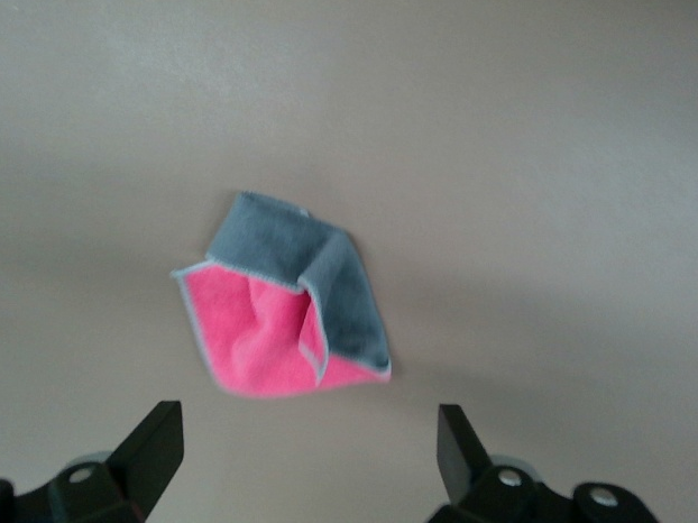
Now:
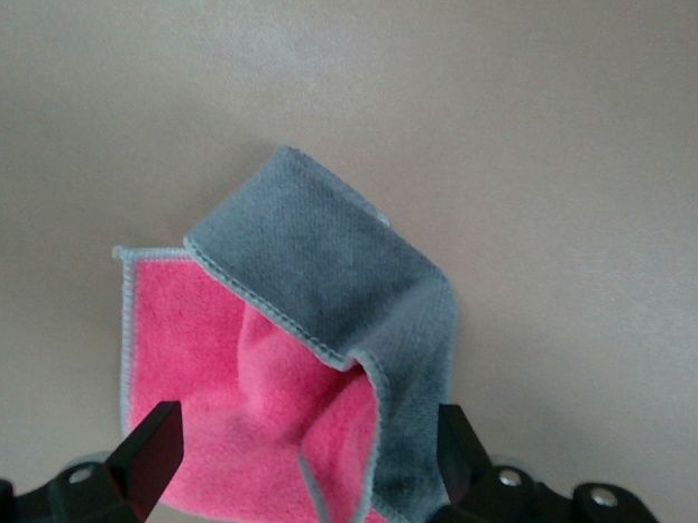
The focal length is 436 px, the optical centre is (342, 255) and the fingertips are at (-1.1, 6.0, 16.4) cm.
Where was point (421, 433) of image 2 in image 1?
[361, 317]
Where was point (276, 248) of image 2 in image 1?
[252, 244]
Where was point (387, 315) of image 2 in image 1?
[316, 259]
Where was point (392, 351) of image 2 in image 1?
[318, 275]
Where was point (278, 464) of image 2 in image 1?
[292, 355]
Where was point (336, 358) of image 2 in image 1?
[298, 288]
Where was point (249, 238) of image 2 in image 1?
[237, 243]
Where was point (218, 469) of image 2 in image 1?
[262, 368]
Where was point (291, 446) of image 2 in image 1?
[295, 343]
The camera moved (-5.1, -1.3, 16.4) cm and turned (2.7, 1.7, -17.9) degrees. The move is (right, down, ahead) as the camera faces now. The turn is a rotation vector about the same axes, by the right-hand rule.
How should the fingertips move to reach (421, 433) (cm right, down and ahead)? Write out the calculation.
Match in image 1: (361, 317)
Lens distortion: small
Without the rotation = (361, 317) rotated by (-2.7, -1.7, 17.9) degrees = (325, 339)
Parallax in x = 325 - 421 = -96 px
Pixels from centre = 325 - 342 = -17 px
Depth = (focal length * move right - pixels from centre * move ahead) / parallax = (436 * (-5.1) - (-17) * 16.4) / (-96) = (-2223.6 - (-278.8)) / (-96) = -1944.8 / (-96) = 20.3 cm
Right of the camera = (x - centre x) * depth / focal length = (421 - 342) * 20.3 / 436 = 3.7 cm
Down from the camera = (y - centre y) * depth / focal length = (433 - 255) * 20.3 / 436 = 8.3 cm
From the fingertips = (right, down, depth) - fingertips = (3.7, 8.3, 20.3) - (-1.1, 6.0, 16.4) = (4.8, 2.3, 3.9) cm
If I closed now, would that point be between the fingertips? no
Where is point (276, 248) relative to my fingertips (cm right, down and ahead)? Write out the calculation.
Match in image 1: (252, 244)
Lens distortion: small
Without the rotation = (252, 244) rotated by (-2.7, -1.7, 17.9) degrees = (243, 235)
Parallax in x = 243 - 276 = -33 px
Pixels from centre = 243 - 342 = -99 px
Depth = (focal length * move right - pixels from centre * move ahead) / parallax = (436 * (-5.1) - (-99) * 16.4) / (-33) = (-2223.6 - (-1623.6)) / (-33) = -600 / (-33) = 18.2 cm
Right of the camera = (x - centre x) * depth / focal length = (276 - 342) * 18.2 / 436 = -2.8 cm
Down from the camera = (y - centre y) * depth / focal length = (248 - 255) * 18.2 / 436 = -0.3 cm
From the fingertips = (right, down, depth) - fingertips = (-2.8, -0.3, 18.2) - (-1.1, 6.0, 16.4) = (-1.7, -6.3, 1.8) cm
If I closed now, would that point be between the fingertips? no
